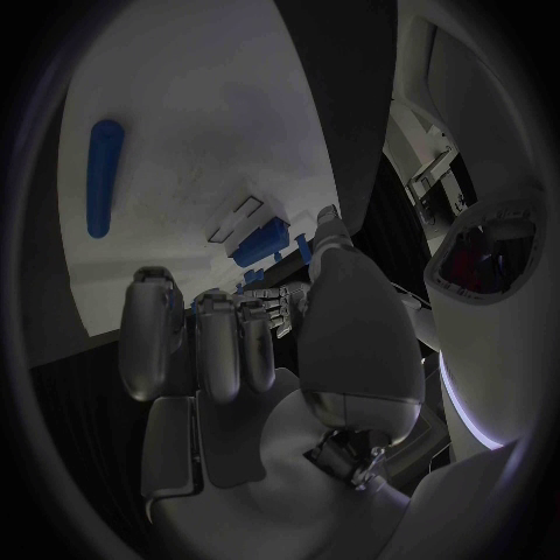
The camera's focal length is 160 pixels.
Query: Tell me the distance from the viewpoint to the surface at (x=288, y=254). [cm]
Result: 40.2 cm
Query: From where this photo was taken, how far away is the surface at (x=308, y=135)? [cm]
Result: 9.9 cm
Query: From the camera, how far is the surface at (x=170, y=218)? [cm]
Result: 10.2 cm
Query: Less than 4 cm from the camera: is that where the surface at (x=154, y=211) is?
Result: no
Query: Can you measure the surface at (x=154, y=211) to the surface at (x=288, y=254)? [cm]
Result: 33.7 cm
